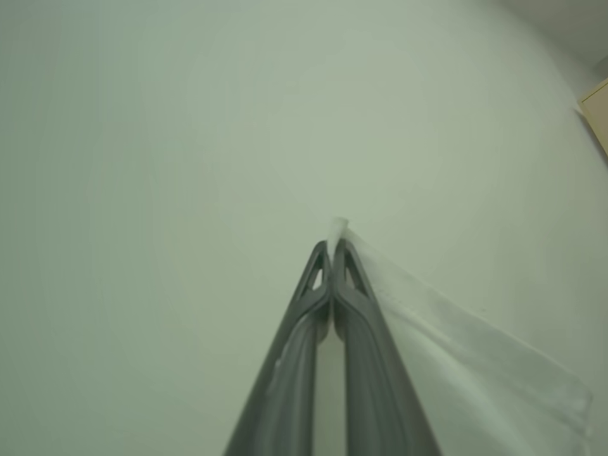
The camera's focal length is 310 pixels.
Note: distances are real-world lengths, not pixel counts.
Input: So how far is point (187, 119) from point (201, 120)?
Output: Approximately 1.3cm.
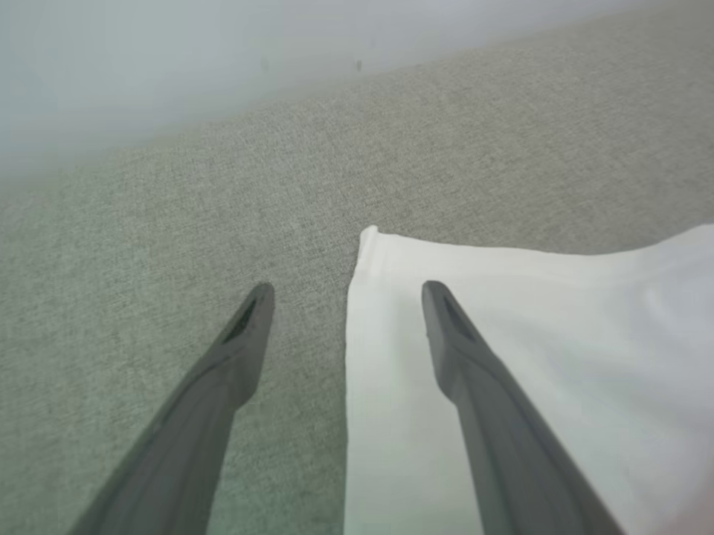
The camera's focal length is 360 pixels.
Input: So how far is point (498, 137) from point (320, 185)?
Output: Approximately 9.0cm.
